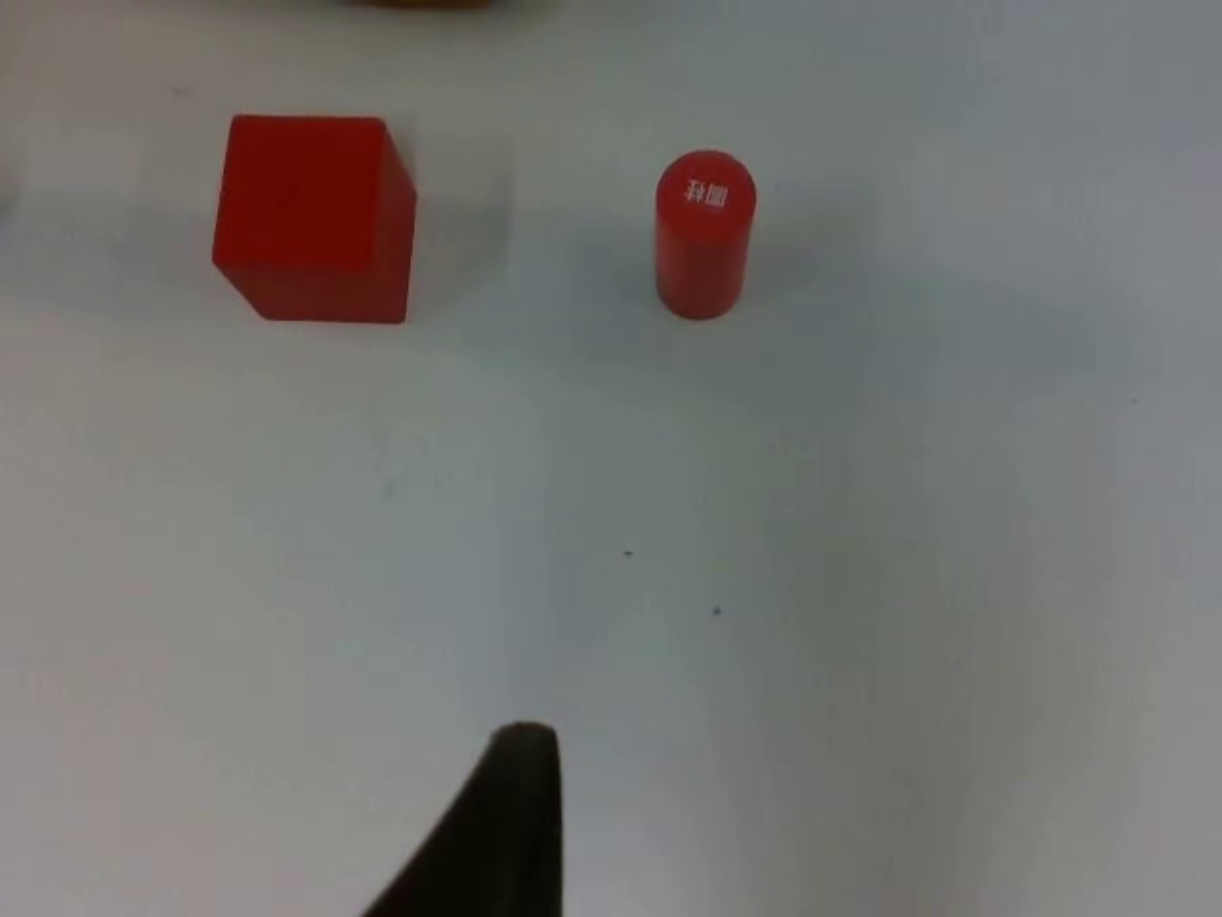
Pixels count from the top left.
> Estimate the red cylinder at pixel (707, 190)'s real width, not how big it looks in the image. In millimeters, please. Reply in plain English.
28 mm or so.
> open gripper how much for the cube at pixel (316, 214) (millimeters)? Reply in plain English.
It's about 65 mm across.
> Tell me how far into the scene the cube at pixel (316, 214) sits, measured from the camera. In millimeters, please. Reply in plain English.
The camera is 354 mm from the cube at pixel (316, 214).
